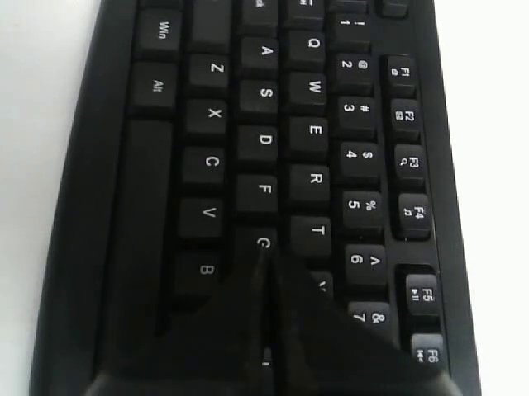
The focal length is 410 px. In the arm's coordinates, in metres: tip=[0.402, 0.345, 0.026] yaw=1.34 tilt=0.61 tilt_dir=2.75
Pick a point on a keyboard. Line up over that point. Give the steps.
Keyboard: at (313, 131)
Where the gripper would land: (262, 293)
Error right in the image ≈ 0.019 m
Error up in the image ≈ 0.059 m
Image right, in the arm's axes = (cos(yaw), sin(yaw)) = (cos(1.34), sin(1.34)) = (0.229, 0.973)
Image up, in the arm's axes = (-sin(yaw), cos(yaw)) = (-0.973, 0.229)
Move = error right × image right + error up × image up = 0.019 × (0.229, 0.973) + 0.059 × (-0.973, 0.229) = (-0.053, 0.032) m
Target = tip + move = (0.402, 0.345) + (-0.053, 0.032) = (0.349, 0.377) m
Length of the move = √((-0.053)² + 0.032²) = 0.062 m
Lined up before the move (within 0.02 m)? 0.062 ≥ 0.02, so no
